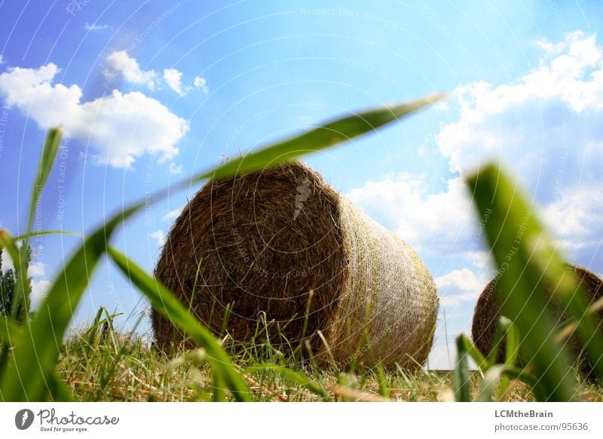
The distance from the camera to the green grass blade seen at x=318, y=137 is 27.0 centimeters.
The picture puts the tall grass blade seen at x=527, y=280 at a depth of 28.0 centimeters.
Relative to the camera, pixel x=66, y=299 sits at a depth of 30.3 centimeters.
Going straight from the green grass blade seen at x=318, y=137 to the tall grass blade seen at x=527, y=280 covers 9.1 centimeters.
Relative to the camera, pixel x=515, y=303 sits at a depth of 28.0 centimeters.
